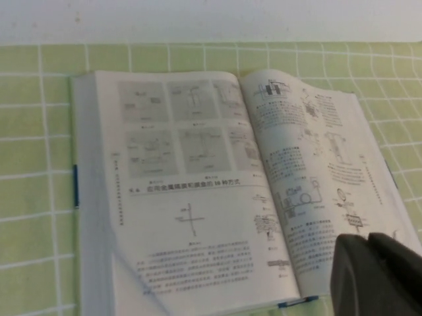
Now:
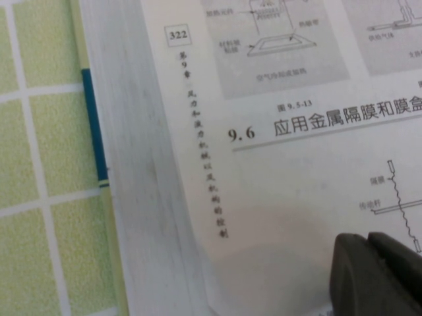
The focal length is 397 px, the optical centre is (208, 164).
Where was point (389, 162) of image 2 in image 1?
[188, 204]
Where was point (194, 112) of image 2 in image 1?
[117, 182]
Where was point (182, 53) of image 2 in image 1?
[115, 161]
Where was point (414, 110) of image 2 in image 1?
[202, 186]
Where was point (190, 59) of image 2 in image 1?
[118, 163]
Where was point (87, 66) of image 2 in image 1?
[76, 163]
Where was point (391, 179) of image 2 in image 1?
[188, 209]
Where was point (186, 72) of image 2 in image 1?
[116, 167]
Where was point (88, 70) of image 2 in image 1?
[76, 164]
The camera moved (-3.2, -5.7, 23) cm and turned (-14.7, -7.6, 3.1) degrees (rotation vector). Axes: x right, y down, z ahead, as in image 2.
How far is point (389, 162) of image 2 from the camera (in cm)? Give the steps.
Same point in image 1: (188, 204)
Lens distortion: small
With the camera's turn undone = (188, 204) rotated by (14.7, 7.6, -3.1) degrees = (240, 101)
Disparity in x = 240 - 389 = -149 px
Pixels from centre = 240 - 208 = 32 px
Depth = (focal length * move right - pixels from centre * move ahead) / disparity = (397 * (-3.2) - 32 * 23) / (-149) = (-1270.4 - 736) / (-149) = -2006.4 / (-149) = 13.5 cm
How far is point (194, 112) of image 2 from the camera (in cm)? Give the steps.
Same point in image 1: (117, 182)
Lens distortion: small
With the camera's turn undone = (117, 182) rotated by (14.7, 7.6, -3.1) degrees = (168, 83)
Disparity in y = 83 - 112 = -29 px
Pixels from centre = 83 - 164 = -81 px
Depth = (focal length * move down - pixels from centre * move ahead) / disparity = (397 * (-5.7) - (-81) * 23) / (-29) = (-2262.9 - (-1863)) / (-29) = -399.9 / (-29) = 13.8 cm
